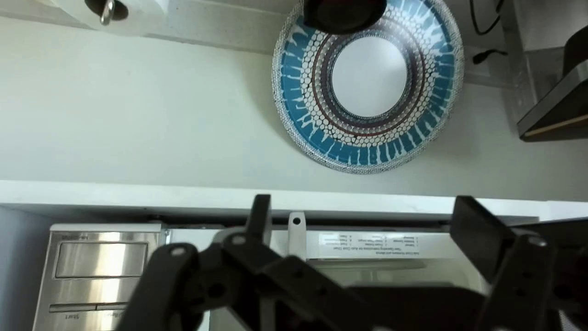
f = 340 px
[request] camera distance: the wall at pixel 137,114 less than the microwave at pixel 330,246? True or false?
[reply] false
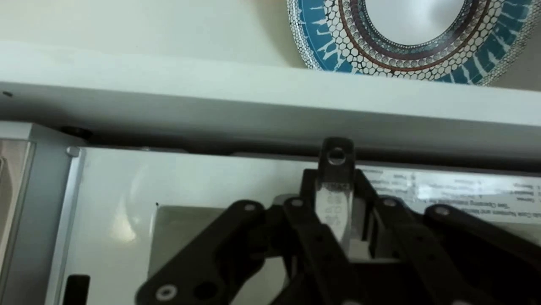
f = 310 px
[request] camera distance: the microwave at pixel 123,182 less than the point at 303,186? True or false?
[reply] false
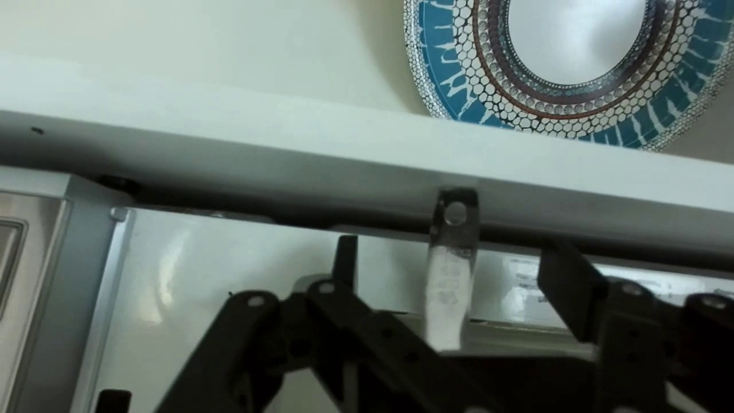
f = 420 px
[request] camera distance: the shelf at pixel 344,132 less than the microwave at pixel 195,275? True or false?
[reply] true
